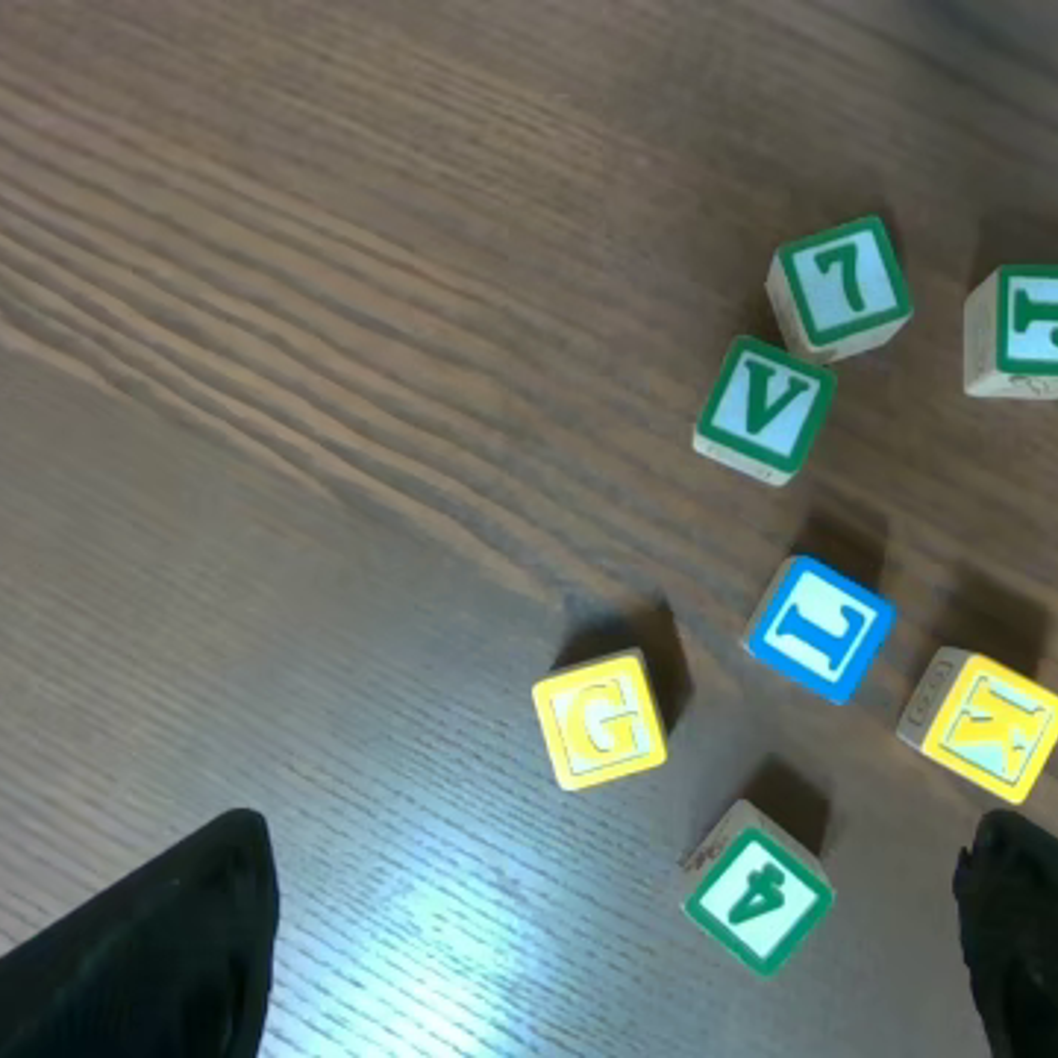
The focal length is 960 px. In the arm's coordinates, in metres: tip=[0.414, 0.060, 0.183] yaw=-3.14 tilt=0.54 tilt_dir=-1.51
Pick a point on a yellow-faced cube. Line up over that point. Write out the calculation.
Yellow-faced cube: pixel (598, 715)
Spot straight below the gripper: (626, 708)
Error right in the picture ≈ -0.007 m
Error up in the picture ≈ -0.002 m
Picture right, in the arm's axes = (cos(yaw), sin(yaw)) = (cos(-3.14), sin(-3.14)) = (-1.000, -0.002)
Picture up, in the arm's axes = (-sin(yaw), cos(yaw)) = (0.002, -1.000)
Move = error right × picture right + error up × picture up = -0.007 × (-1.000, -0.002) + (-0.002) × (0.002, -1.000) = (0.007, 0.002) m
Target = tip + move = (0.414, 0.060) + (0.007, 0.002) = (0.421, 0.062) m
Distance to move = √(0.007² + 0.002²) = 0.007 m
Lined up before moving (within 0.02 m)? 0.007 < 0.02, so yes
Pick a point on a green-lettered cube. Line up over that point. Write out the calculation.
Green-lettered cube: pixel (762, 415)
Spot straight below the gripper: (626, 708)
Error right in the picture ≈ 0.036 m
Error up in the picture ≈ 0.079 m
Picture right, in the arm's axes = (cos(yaw), sin(yaw)) = (cos(-3.14), sin(-3.14)) = (-1.000, -0.002)
Picture up, in the arm's axes = (-sin(yaw), cos(yaw)) = (0.002, -1.000)
Move = error right × picture right + error up × picture up = 0.036 × (-1.000, -0.002) + 0.079 × (0.002, -1.000) = (-0.036, -0.079) m
Target = tip + move = (0.414, 0.060) + (-0.036, -0.079) = (0.378, -0.019) m
Distance to move = √((-0.036)² + (-0.079)²) = 0.087 m
Lined up before moving (within 0.02 m)? 0.087 ≥ 0.02, so no
